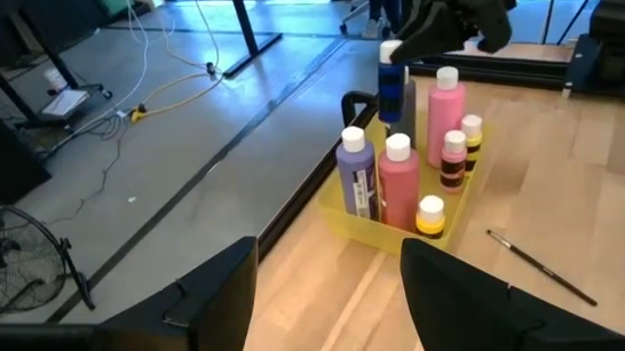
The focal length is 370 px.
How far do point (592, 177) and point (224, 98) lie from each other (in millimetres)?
2492

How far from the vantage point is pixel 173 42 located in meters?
3.778

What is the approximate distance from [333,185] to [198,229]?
1416 mm

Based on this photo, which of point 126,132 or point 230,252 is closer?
point 230,252

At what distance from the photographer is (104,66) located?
3.664m

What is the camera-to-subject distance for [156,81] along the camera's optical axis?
10.440ft

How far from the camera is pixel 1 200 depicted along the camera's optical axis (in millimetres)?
2207

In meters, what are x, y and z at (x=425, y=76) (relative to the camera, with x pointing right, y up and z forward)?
(0.247, 0.220, 0.839)

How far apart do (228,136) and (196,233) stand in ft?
2.594

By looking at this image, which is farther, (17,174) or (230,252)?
(17,174)

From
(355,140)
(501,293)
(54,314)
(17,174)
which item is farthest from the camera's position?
(17,174)

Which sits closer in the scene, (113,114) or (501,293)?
(501,293)

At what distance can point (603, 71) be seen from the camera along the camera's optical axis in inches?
26.09

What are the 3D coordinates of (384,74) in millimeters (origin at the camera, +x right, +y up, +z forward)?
(88, 124, 468)

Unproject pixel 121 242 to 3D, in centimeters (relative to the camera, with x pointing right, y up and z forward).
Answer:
(-97.7, -34.5, 183.1)

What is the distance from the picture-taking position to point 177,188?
6.801ft

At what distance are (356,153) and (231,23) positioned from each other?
12.559 feet

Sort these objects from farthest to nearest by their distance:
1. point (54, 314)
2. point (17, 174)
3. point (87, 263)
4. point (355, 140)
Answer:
point (17, 174) → point (87, 263) → point (54, 314) → point (355, 140)

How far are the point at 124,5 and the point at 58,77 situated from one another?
7.052 ft

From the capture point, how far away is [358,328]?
0.448m

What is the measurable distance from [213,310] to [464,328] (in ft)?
0.162

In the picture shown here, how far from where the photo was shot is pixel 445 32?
43.0cm

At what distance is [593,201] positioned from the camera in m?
0.524
